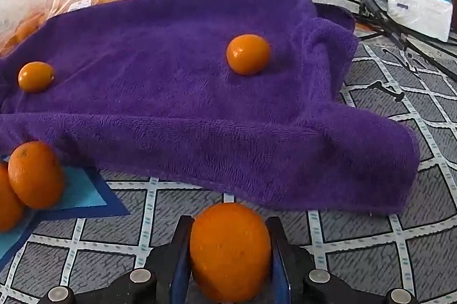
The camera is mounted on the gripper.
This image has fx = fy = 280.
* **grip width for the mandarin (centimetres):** 2.9
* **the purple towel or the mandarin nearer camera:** mandarin
